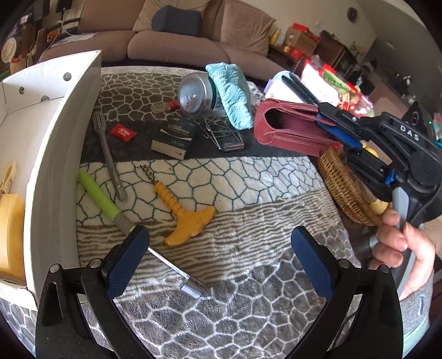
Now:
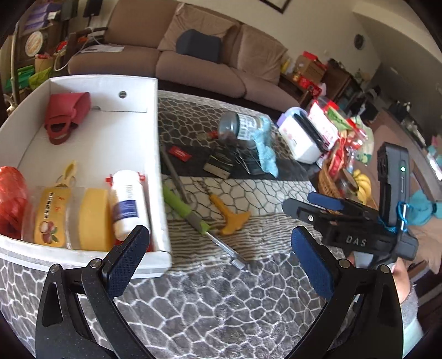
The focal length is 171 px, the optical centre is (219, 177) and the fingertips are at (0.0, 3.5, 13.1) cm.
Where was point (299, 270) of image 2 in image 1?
[293, 286]
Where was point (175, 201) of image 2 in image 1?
[101, 198]
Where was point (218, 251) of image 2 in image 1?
[163, 270]
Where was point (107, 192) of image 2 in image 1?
[17, 198]
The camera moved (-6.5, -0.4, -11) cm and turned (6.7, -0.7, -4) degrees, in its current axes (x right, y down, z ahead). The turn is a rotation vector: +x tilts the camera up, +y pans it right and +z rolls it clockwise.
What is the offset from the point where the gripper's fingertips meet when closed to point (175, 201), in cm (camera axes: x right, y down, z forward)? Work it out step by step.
Match in image 1: (101, 198)
Lens distortion: too large to triangulate
Estimated depth ≈ 26.7 cm
Right of the camera ≈ -7.1 cm
Down from the camera ≈ 3.8 cm
Offset = (right, down, depth) - fingertips = (-7.1, 3.8, 26.7) - (0.0, 3.5, 13.1) = (-7.1, 0.3, 13.6) cm
Between the fingers? no
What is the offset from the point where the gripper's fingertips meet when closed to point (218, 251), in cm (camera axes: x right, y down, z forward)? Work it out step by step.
Match in image 1: (163, 270)
Lens distortion: too large to triangulate
Estimated depth ≈ 25.5 cm
Right of the camera ≈ -0.1 cm
Down from the camera ≈ 11.7 cm
Offset = (right, down, depth) - fingertips = (-0.1, 11.7, 25.5) - (0.0, 3.5, 13.1) = (-0.1, 8.2, 12.4) cm
Between the fingers? no
